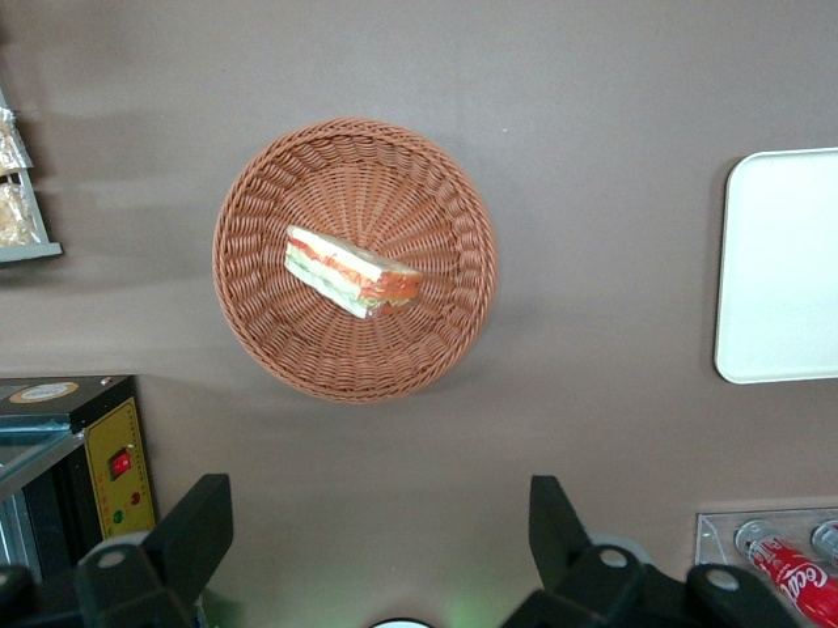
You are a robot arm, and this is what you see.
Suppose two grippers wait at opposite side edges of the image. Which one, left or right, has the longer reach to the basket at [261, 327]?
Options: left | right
right
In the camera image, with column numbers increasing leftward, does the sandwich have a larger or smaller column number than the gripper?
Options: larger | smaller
larger
